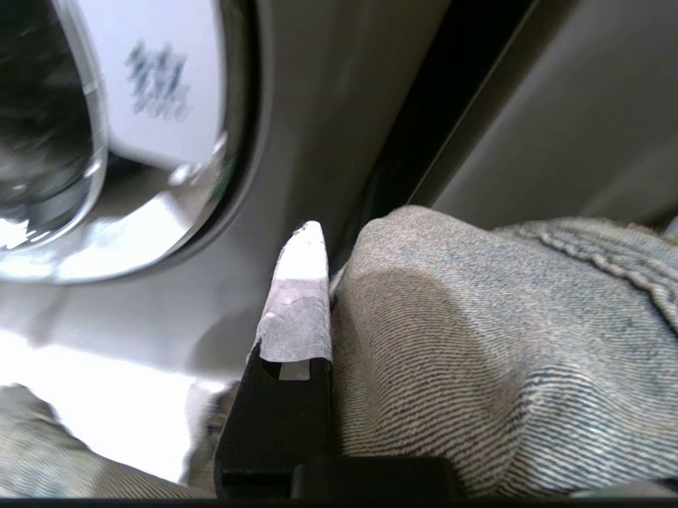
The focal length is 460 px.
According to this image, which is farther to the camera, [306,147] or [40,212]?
[40,212]

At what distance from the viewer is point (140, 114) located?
0.224 meters

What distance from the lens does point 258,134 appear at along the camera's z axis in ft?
0.781

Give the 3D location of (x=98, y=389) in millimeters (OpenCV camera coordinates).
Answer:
(-350, 198, 653)

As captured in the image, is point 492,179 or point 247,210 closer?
point 492,179

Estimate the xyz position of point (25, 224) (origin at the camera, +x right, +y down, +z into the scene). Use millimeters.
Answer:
(-241, -23, 340)

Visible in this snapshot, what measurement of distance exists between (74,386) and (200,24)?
0.634 metres

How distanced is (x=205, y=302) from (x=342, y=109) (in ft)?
0.892

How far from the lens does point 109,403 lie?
2.127 feet

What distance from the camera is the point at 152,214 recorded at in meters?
0.303

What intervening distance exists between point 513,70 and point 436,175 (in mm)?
74

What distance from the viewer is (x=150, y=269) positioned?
381mm

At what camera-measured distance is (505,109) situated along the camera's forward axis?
0.202 meters

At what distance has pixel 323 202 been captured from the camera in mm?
302

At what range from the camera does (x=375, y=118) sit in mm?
243

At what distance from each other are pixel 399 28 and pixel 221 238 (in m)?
0.194

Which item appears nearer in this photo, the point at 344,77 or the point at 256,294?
the point at 344,77

